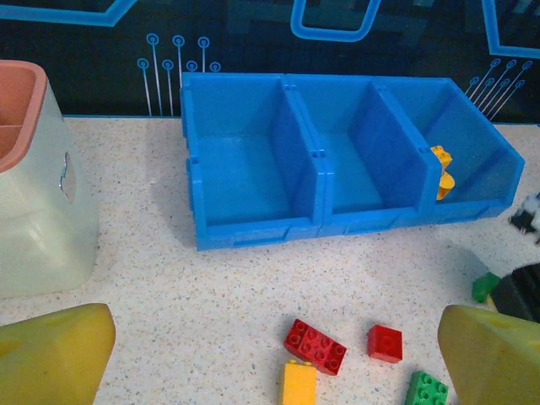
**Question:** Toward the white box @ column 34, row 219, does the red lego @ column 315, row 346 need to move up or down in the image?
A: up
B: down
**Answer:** A

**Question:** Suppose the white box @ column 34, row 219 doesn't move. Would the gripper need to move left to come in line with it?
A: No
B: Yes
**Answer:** B

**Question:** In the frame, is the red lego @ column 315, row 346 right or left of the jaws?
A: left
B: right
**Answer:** B

